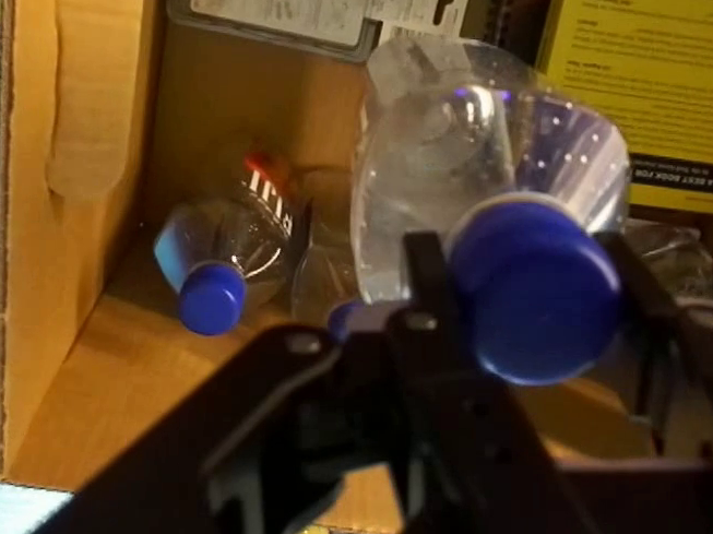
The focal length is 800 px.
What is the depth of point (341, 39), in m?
0.485
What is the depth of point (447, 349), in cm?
12.0
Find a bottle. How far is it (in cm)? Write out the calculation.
Location: (223, 240)
Edges: (181, 204), (285, 282)
Apparent size = sqrt((285 - 181)^2 + (282 - 204)^2) = 130 px
Actual size: about 7.0 cm
Distance = focal length * actual size / apparent size = 800 * 7.0 / 130 = 43.1 cm
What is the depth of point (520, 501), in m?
0.081
